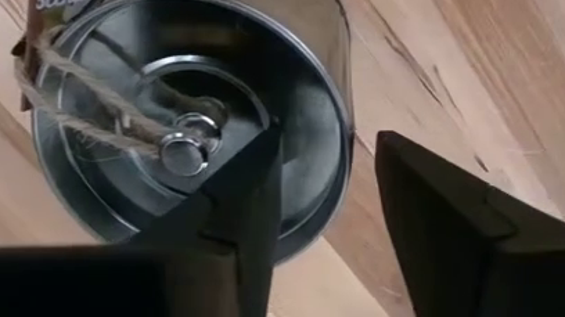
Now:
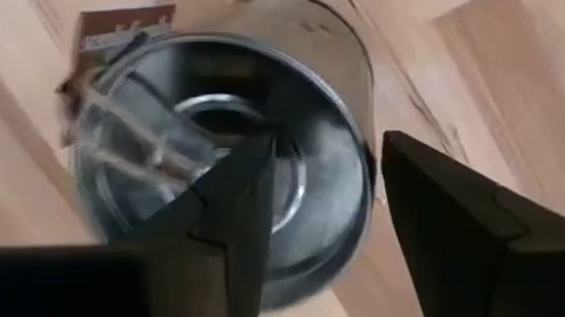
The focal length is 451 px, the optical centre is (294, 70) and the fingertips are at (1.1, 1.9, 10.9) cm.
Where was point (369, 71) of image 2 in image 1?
[343, 19]
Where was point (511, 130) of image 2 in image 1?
[494, 66]
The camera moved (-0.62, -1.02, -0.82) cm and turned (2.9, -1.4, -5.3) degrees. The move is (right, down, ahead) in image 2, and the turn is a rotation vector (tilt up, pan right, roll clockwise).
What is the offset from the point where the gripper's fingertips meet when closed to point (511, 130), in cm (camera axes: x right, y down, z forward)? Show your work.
Same point in image 1: (494, 66)
Lens distortion: small
Corrected for the turn = (494, 66) rotated by (-2.9, 1.4, 5.3) degrees = (506, 108)
Disparity in y = 108 − 130 = -22 px
Pixels from centre = 108 − 70 = 38 px
Depth = (focal length × move down − pixels from centre × move ahead) ÷ disparity = (451 × (-1.02) − 38 × (-0.82)) ÷ (-22) = (-460.02 − (-31.16)) ÷ (-22) = -428.86 ÷ (-22) = 19.5 cm
Right of the camera = (x − centre x) × depth ÷ focal length = (511 − 294) × 19.5 ÷ 451 = 9.4 cm
Down from the camera = (y − centre y) × depth ÷ focal length = (130 − 70) × 19.5 ÷ 451 = 2.6 cm
From the fingertips = (right, down, depth) − fingertips = (9.4, 2.6, 19.5) − (1.1, 1.9, 10.9) = (8.3, 0.7, 8.6) cm
If I closed now, would that point be between the fingertips? no
